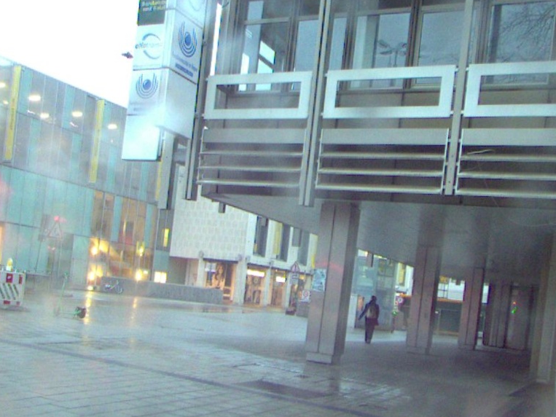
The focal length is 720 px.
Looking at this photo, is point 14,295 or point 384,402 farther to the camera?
point 14,295

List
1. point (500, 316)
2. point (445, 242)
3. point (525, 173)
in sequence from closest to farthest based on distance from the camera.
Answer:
point (525, 173), point (445, 242), point (500, 316)

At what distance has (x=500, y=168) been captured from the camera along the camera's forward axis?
1276cm

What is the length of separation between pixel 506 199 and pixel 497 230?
3.64 meters

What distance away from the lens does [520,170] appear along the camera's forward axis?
12.6 meters

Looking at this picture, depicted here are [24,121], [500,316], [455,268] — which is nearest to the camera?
[455,268]

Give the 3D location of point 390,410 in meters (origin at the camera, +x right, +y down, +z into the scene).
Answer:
(1.51, 2.60, 9.44)

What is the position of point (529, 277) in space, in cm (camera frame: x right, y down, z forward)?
(1008, 269, 2934)

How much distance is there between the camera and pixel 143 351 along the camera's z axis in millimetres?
12560

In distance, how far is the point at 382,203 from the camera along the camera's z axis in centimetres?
1381

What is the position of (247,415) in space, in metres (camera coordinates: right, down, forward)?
(-0.33, 2.19, 7.69)

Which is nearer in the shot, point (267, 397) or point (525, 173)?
point (267, 397)

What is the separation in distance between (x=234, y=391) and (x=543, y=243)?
10512 millimetres

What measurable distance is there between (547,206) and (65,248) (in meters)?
17.5

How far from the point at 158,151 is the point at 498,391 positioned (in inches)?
350

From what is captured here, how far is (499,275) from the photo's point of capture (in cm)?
2957

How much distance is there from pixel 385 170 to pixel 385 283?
32292 mm

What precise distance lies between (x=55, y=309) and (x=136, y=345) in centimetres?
734

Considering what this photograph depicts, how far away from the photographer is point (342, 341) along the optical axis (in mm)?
14230

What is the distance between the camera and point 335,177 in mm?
14008

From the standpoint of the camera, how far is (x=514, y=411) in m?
10.8

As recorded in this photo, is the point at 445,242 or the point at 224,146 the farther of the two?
the point at 445,242

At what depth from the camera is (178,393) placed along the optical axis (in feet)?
28.5
